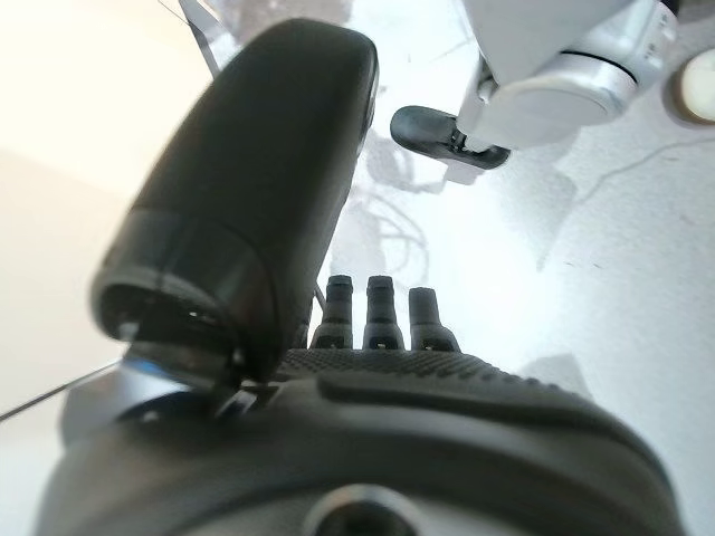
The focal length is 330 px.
Operator: How far off is the spot at (413, 97) from whoever took this picture? Round it.
Robot: Its depth is about 0.61 m.
Operator: Guess how far the spot at (192, 163) is from the lens. Round it.
Robot: The depth is 0.05 m.
Operator: Is it the case that the spot at (219, 37) is closer to the camera than the spot at (213, 188)?
Robot: no
Operator: What is the distance between the camera and the spot at (211, 142)? Round it.
Robot: The camera is 0.06 m from the spot at (211, 142).
Operator: From the camera, how far is the spot at (216, 172)? Round it.
Robot: Its depth is about 0.05 m.
Operator: Any idea how far the spot at (219, 37) is from the spot at (216, 172)? Round it.
Robot: It's about 0.77 m.
Operator: Please determine how far apart the spot at (211, 142) and the spot at (215, 379) are. Round it.
Robot: roughly 0.04 m
